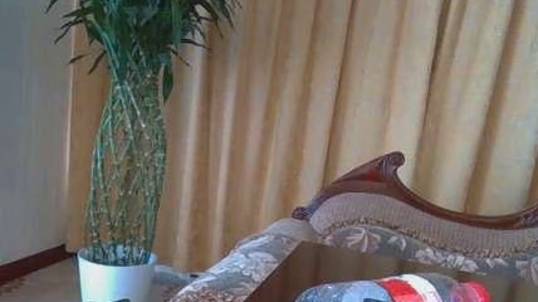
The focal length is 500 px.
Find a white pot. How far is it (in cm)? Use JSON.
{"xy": [104, 285], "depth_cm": 196.3}
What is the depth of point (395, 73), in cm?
225.6
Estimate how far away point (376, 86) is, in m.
2.288
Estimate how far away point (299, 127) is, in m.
2.443
